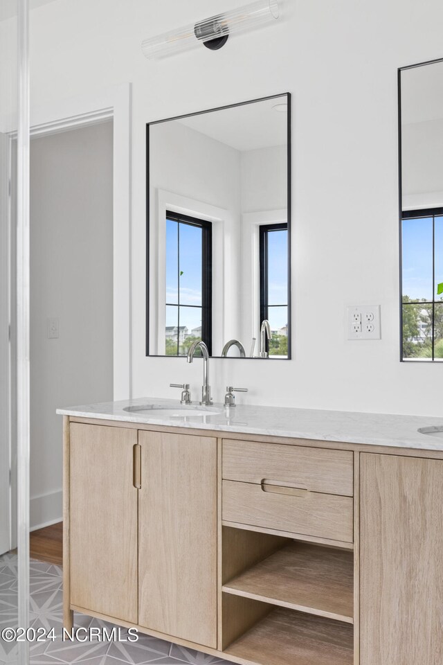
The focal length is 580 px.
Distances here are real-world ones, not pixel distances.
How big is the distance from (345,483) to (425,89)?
4.18 ft

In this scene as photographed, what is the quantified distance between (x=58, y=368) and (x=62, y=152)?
127 cm

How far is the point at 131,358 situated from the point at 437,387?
1281mm

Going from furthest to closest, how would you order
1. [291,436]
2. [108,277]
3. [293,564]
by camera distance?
[108,277], [293,564], [291,436]

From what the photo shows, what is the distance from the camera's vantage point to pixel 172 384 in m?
2.42

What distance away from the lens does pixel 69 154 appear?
3486 millimetres

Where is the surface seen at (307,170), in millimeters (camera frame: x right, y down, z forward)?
(311, -586, 2102)

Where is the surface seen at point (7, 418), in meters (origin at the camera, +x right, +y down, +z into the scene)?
(-0.37, 0.15, 1.01)

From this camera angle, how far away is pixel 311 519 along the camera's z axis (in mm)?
1608

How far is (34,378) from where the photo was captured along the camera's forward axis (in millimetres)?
3281

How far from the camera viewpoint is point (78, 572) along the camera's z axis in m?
2.08

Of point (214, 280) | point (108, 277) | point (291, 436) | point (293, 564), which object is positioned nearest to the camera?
point (291, 436)

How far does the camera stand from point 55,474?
3398 millimetres

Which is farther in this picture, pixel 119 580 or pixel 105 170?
pixel 105 170

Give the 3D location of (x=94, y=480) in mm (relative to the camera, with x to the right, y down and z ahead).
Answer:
(-445, 518, 2043)

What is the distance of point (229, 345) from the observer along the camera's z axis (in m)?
2.22

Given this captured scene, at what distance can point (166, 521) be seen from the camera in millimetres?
1871

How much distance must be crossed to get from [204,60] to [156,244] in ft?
2.48

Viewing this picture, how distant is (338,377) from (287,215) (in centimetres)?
62

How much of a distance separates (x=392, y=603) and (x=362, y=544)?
0.16 metres

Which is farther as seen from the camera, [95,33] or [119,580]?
[95,33]

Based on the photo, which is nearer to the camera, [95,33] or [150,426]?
[150,426]

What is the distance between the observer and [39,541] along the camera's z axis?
3086mm
